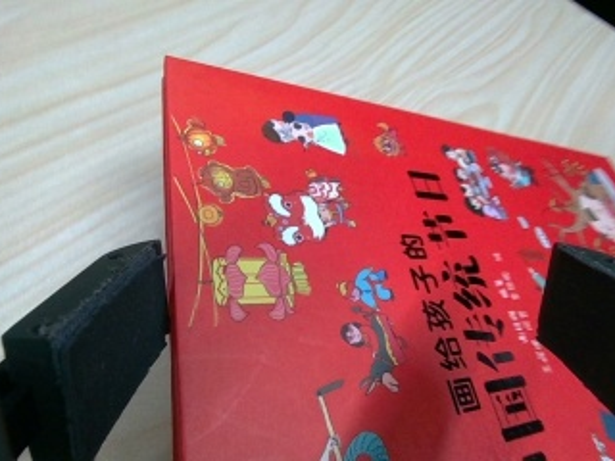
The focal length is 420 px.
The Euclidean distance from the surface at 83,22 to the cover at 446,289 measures 21.1 cm.
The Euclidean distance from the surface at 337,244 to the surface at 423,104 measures 15.3 cm.
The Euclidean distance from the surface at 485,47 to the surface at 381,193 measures 21.0 cm.
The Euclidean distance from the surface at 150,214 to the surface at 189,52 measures 10.0 cm.
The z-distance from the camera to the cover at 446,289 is 13.1 cm.
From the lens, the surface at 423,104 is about 23.9 cm away.
